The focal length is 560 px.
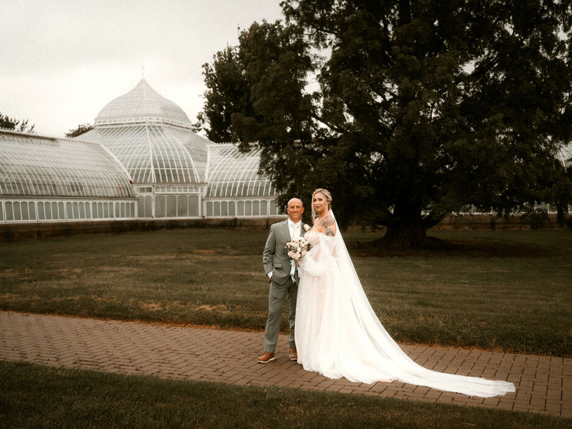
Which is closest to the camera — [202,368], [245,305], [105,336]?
[202,368]

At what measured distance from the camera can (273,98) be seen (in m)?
21.0

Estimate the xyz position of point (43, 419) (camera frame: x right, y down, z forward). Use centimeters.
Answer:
(-210, 177, 483)

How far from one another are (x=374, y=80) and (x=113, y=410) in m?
16.5

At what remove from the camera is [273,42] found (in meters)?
21.8

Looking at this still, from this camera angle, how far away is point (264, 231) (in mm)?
36789

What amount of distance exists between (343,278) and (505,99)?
1583cm

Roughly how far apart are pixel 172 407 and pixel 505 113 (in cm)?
1742

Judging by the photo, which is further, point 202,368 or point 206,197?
point 206,197

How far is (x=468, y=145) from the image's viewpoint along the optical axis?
17737 millimetres

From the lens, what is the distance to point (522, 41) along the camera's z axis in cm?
2030

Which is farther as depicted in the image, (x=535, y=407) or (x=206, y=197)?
(x=206, y=197)

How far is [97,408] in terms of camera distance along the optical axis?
508 cm

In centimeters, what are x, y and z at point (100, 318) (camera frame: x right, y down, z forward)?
(-324, 182, 974)

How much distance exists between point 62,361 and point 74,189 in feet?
102

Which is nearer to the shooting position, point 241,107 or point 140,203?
point 140,203

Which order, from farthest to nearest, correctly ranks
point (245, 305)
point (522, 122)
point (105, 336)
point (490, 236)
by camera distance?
point (490, 236) → point (522, 122) → point (245, 305) → point (105, 336)

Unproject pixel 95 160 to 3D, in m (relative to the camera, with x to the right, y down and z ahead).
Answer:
(-13.72, -3.92, 40.26)

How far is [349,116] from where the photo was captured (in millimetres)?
20816

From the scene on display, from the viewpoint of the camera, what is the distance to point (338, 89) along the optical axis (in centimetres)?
1998

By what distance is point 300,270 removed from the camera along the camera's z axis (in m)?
7.06

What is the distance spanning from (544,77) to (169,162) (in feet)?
93.1

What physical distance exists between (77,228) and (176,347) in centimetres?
2735
